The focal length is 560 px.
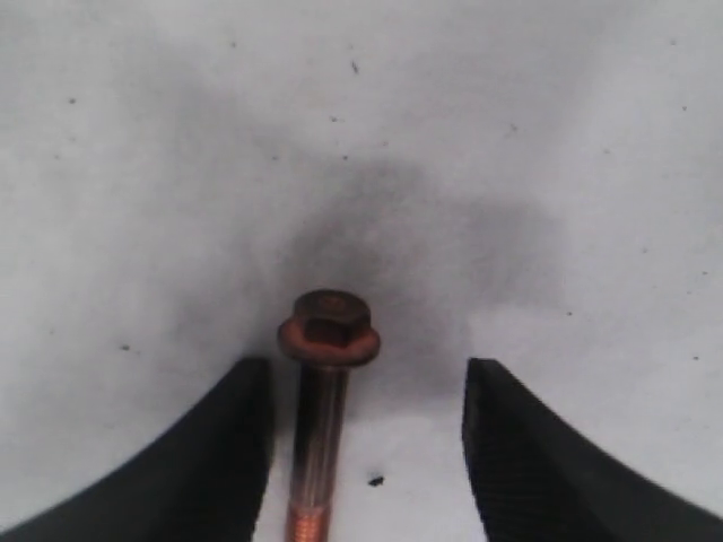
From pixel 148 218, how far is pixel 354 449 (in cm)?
7.0

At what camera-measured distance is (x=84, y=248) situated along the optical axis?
0.107 metres

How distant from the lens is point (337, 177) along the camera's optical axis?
0.113m

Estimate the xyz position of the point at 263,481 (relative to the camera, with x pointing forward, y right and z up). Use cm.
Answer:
(11.0, -1.9, -4.6)

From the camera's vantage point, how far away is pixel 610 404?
0.466ft

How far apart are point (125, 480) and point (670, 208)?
12.3 cm

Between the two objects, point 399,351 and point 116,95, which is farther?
point 399,351

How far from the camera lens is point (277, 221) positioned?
113 mm

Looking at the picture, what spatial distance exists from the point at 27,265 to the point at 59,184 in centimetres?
1.7

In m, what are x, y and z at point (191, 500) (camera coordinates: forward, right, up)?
(0.068, -0.021, -0.031)

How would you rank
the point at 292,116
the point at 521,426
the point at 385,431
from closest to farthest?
the point at 521,426 → the point at 292,116 → the point at 385,431

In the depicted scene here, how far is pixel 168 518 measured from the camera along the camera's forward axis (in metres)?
0.063

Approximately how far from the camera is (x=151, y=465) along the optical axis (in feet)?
0.251

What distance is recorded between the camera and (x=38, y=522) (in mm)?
62

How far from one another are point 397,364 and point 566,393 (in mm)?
45

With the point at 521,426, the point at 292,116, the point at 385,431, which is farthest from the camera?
the point at 385,431

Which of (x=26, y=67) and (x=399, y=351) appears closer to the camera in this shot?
(x=26, y=67)

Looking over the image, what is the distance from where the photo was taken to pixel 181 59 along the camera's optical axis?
0.101 metres

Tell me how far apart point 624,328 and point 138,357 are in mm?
112

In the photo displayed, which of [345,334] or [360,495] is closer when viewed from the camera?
[345,334]

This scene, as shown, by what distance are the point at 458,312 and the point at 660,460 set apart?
0.247 feet

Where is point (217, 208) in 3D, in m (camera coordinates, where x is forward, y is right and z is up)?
(0.110, -0.028, 0.008)

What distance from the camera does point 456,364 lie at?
0.130 meters
